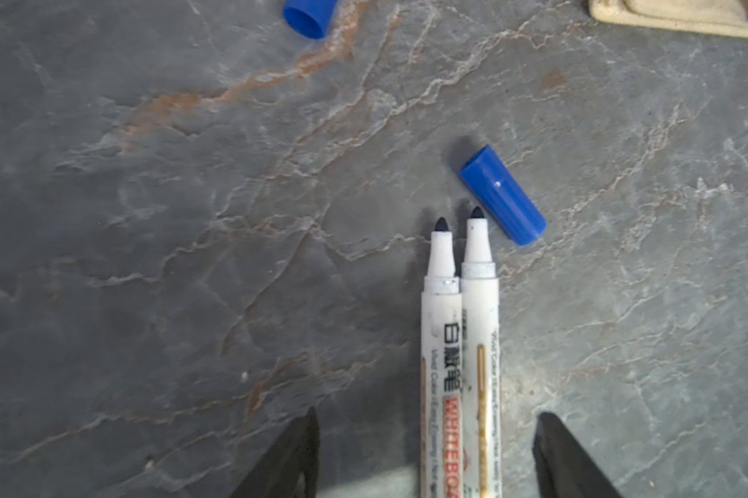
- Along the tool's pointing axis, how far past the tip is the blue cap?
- around 5.4 centimetres
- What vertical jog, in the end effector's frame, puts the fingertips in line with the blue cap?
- up 4.2 centimetres
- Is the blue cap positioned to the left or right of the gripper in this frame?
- right
